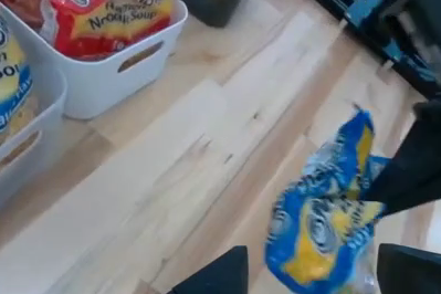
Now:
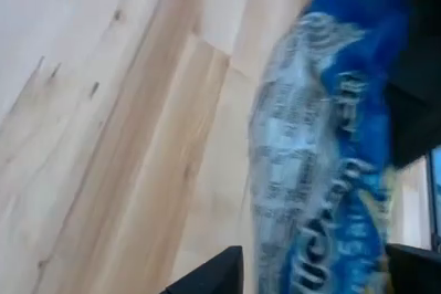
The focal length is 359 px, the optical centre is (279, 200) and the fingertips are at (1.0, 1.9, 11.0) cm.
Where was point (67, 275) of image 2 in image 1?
[179, 271]
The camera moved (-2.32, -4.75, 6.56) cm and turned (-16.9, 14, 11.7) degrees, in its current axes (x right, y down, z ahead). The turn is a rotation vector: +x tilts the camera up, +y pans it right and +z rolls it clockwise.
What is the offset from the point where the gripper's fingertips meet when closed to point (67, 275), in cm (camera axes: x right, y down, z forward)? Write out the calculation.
Match in image 1: (179, 271)
Lens distortion: small
With the camera's turn undone = (179, 271) rotated by (16.9, -14, -11.7) degrees = (87, 196)
Disparity in y = 196 - 275 = -79 px
Pixels from centre = 196 - 200 = -4 px
Depth = (focal length × move down - pixels from centre × move ahead) / disparity = (359 × (-4.75) - (-4) × 6.56) / (-79) = (-1705.25 - (-26.24)) / (-79) = -1679.01 / (-79) = 21.3 cm
Right of the camera = (x - centre x) × depth / focal length = (67 - 279) × 21.3 / 359 = -12.6 cm
Down from the camera = (y - centre y) × depth / focal length = (275 - 200) × 21.3 / 359 = 4.4 cm
From the fingertips = (right, down, depth) - fingertips = (-12.6, 4.4, 21.3) - (1.0, 1.9, 11.0) = (-13.6, 2.5, 10.3) cm
Is that point where the fingertips would close? no
